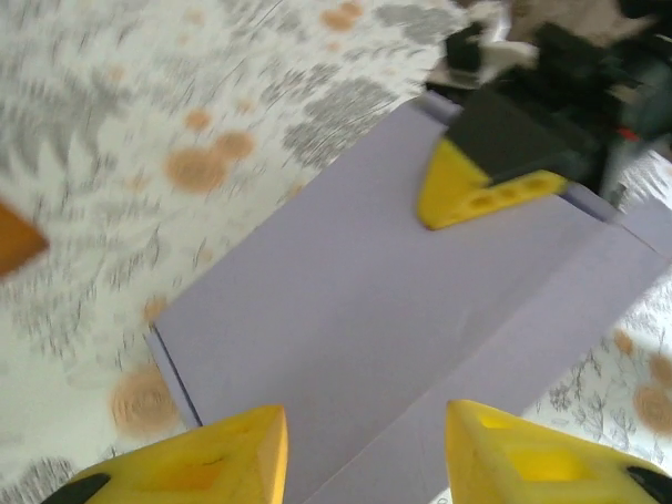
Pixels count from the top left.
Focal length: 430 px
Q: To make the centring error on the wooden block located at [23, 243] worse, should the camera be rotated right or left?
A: right
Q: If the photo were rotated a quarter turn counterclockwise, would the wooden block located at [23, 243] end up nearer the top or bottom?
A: bottom
